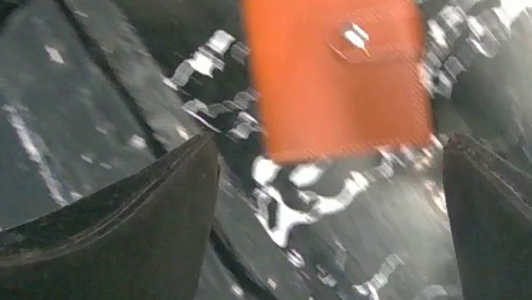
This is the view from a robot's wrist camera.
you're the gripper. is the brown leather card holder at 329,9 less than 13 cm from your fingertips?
Yes
